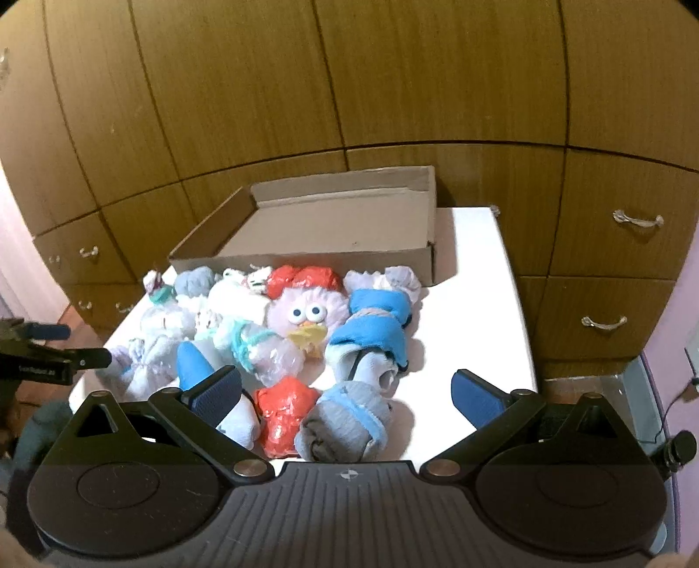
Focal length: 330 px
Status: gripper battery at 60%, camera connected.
Is the surface at (307, 502) more remote from the camera than the surface at (402, 219)? True or false? False.
Going by depth from the camera, is the shallow brown cardboard box at (306, 258) the nearer one relative to the surface at (535, 546)? True or false? False.
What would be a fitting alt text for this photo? A black robotic gripper faces a white table holding a pile of bundled cloth and plastic items in front of an open cardboard box.
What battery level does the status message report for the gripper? The gripper battery is at 60%.
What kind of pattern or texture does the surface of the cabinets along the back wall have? Wood grain
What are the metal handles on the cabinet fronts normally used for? They are used for pulling drawers or doors open and closed.
